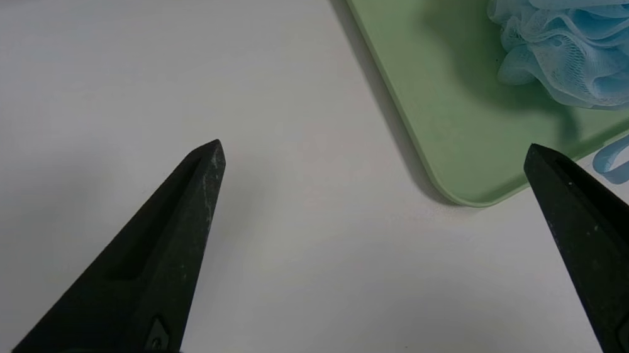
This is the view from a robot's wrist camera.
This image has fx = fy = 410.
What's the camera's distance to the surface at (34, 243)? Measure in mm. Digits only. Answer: 222
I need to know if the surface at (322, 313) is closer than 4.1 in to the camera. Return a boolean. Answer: False
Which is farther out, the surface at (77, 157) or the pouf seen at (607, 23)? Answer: surface at (77, 157)
